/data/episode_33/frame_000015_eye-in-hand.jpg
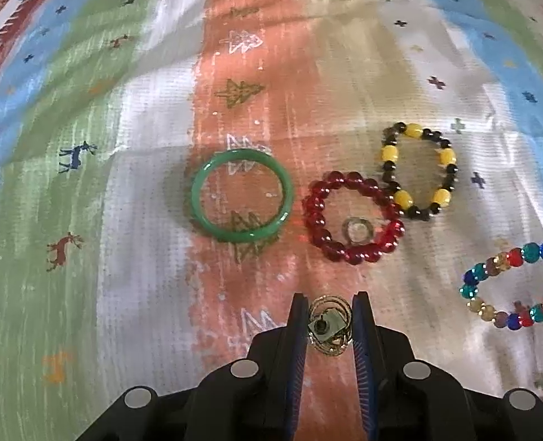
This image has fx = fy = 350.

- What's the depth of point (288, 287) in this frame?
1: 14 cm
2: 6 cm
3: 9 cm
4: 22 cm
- 4
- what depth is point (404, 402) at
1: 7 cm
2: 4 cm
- 1
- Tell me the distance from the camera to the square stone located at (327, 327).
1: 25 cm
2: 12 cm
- 2
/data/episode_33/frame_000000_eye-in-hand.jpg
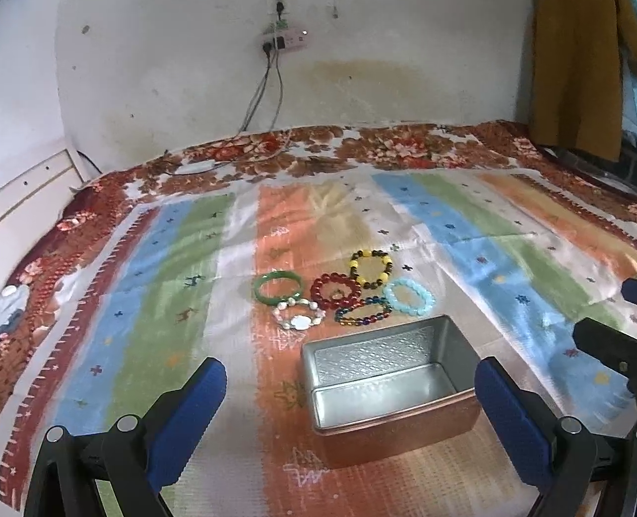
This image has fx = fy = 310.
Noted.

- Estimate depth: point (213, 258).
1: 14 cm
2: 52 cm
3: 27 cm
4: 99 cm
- 2
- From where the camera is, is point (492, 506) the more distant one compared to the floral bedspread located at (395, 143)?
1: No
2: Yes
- 1
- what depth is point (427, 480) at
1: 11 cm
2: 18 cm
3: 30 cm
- 2
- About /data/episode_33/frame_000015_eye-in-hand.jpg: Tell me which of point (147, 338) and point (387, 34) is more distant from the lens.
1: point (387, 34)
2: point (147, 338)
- 1
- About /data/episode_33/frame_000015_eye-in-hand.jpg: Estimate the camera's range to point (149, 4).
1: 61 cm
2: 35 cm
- 2
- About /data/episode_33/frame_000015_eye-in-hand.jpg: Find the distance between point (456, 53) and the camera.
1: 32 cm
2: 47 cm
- 1
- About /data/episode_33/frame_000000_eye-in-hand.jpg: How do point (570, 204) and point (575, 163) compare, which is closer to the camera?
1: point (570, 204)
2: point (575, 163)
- 1
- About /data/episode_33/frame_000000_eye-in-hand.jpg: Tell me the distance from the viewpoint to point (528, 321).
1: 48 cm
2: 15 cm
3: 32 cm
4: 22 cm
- 3
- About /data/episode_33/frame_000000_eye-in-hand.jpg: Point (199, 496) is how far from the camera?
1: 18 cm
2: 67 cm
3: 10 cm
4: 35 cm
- 1
